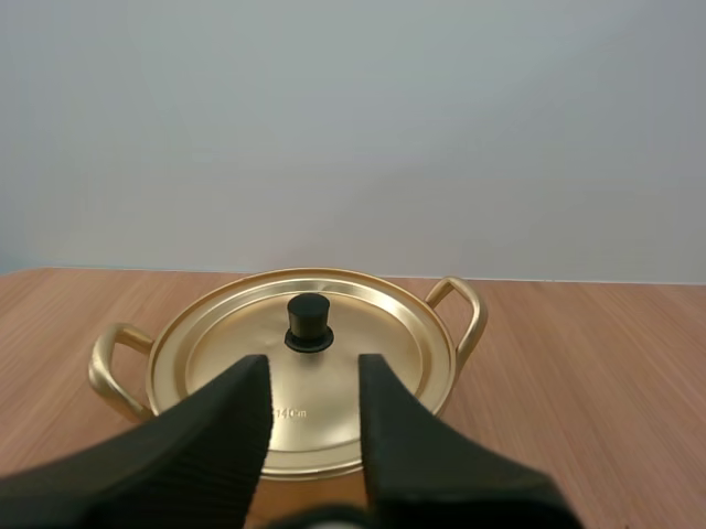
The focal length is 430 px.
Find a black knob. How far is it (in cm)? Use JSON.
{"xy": [310, 322], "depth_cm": 22.6}
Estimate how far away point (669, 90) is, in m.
0.364
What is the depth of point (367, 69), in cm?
35.4
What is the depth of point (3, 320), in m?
0.369
